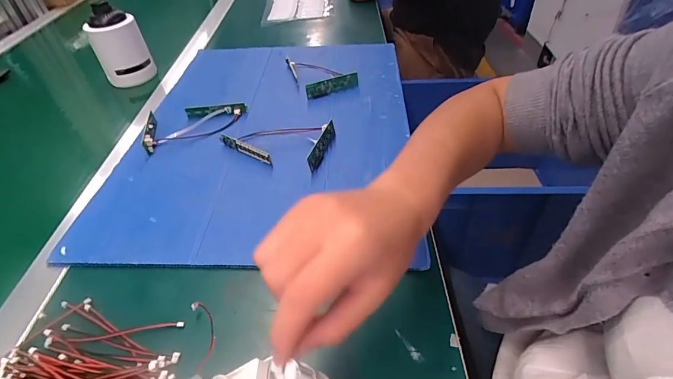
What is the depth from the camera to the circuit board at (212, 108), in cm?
52.2
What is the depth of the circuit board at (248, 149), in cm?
45.5
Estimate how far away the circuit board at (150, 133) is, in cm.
48.8
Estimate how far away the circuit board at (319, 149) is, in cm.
45.0
